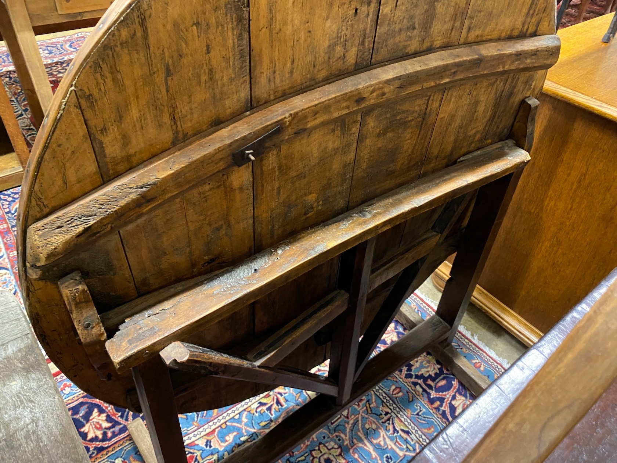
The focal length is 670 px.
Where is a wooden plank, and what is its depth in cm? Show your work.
Pixel: (293, 121)
Edge pixels: (30, 233), (548, 36)
Size in pixels = sqrt((548 - 30)^2 + (233 - 36)^2) = 554 px
Physical size ≈ 84.3 cm
Distance from the camera = focal length * physical size / size in pixels = 670 * 84.3 / 554 = 102.0 cm
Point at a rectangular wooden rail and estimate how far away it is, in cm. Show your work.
Pixel: (303, 254)
Edge pixels: (108, 350), (522, 149)
Size in pixels = sqrt((522 - 108)^2 + (350 - 149)^2) = 460 px
Physical size ≈ 80.4 cm
Distance from the camera = focal length * physical size / size in pixels = 670 * 80.4 / 460 = 117.1 cm
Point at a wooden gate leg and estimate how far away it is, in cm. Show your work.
Pixel: (476, 248)
Edge pixels: (447, 342), (520, 169)
Size in pixels = sqrt((520 - 447)^2 + (342 - 169)^2) = 188 px
Physical size ≈ 48.6 cm
Distance from the camera = focal length * physical size / size in pixels = 670 * 48.6 / 188 = 173.2 cm
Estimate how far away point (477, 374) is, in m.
2.069
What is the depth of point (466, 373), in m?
2.071
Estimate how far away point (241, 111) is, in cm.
102.2
